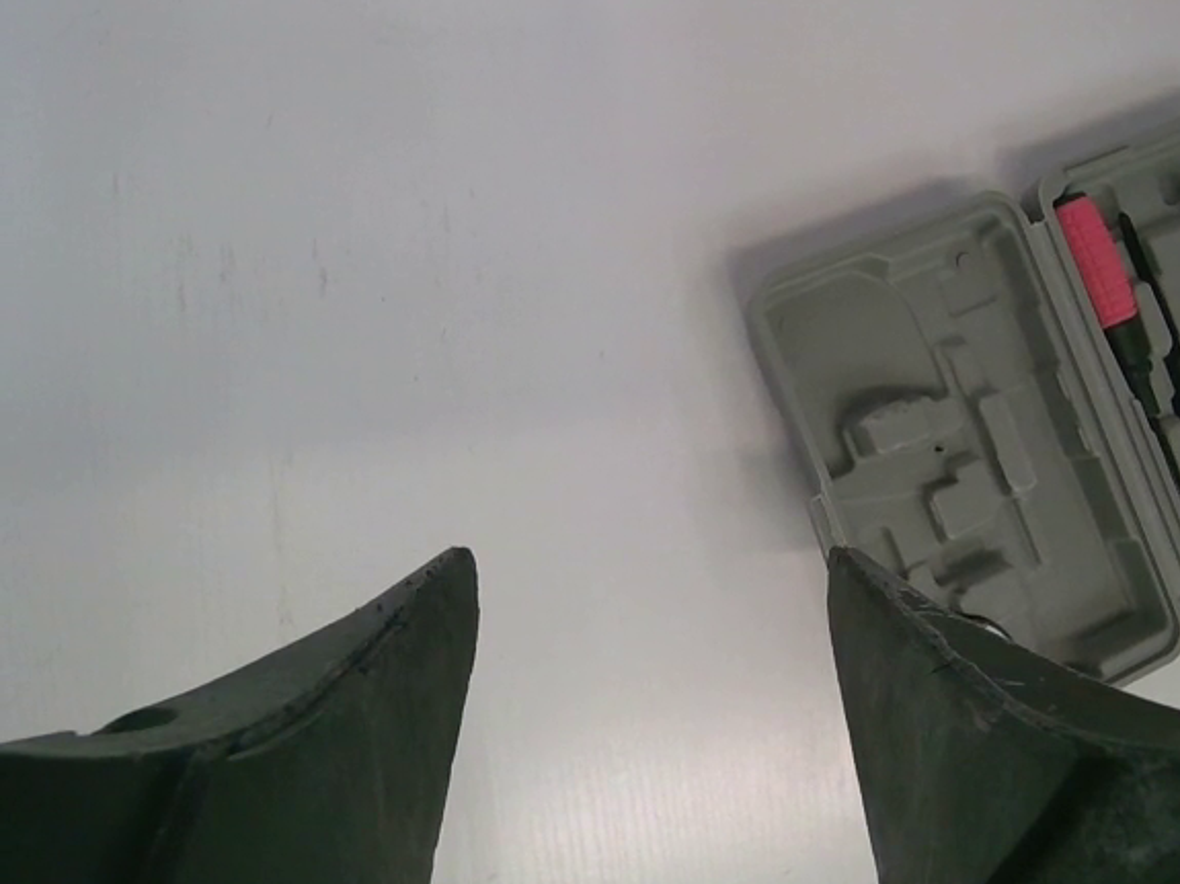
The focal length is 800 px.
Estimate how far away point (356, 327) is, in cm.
29.5
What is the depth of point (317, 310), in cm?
29.2
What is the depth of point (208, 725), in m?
0.071
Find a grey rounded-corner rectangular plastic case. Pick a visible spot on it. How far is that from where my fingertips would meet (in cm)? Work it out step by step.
Where the fingertips would meet: pixel (650, 569), depth: about 14.9 cm
Grey rounded-corner rectangular plastic case: pixel (973, 437), depth: about 32.1 cm
Forward = object depth - fingertip depth = 32.1 - 14.9 = 17.2 cm
Right of the fingertips: about 12.8 cm
Down from the fingertips: about -3.1 cm
Total distance = sqrt(forward^2 + right^2 + down^2) = sqrt(17.2^2 + 12.8^2 + (-3.1)^2) = 21.7 cm
